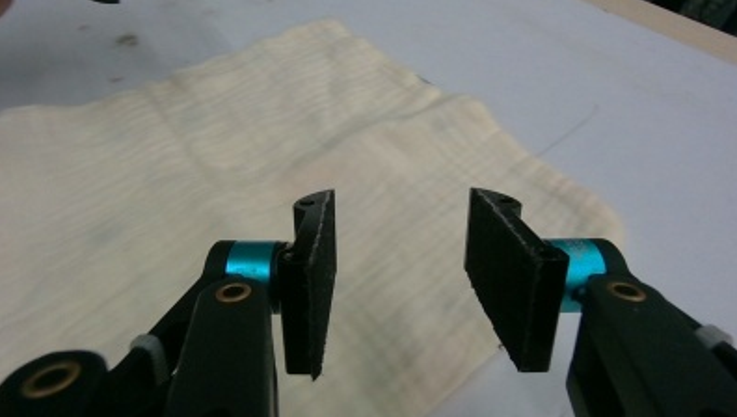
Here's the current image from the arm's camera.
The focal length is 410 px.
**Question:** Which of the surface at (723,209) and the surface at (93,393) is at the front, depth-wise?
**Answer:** surface at (93,393)

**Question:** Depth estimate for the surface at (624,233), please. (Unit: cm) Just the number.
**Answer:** 20.4

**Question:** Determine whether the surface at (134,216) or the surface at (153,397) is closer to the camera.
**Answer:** surface at (153,397)

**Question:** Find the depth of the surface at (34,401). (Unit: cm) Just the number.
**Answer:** 4.9

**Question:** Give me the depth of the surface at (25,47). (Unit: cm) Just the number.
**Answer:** 33.4

